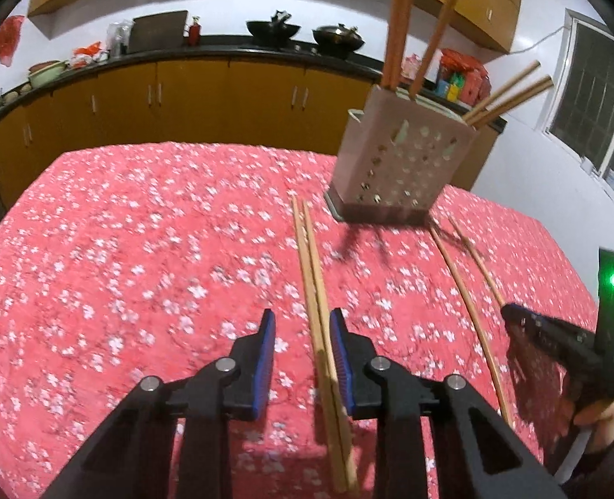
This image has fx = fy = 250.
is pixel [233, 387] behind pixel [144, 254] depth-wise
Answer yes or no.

no

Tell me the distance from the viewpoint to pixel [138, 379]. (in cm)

11.4

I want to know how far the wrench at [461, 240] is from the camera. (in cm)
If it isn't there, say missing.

missing

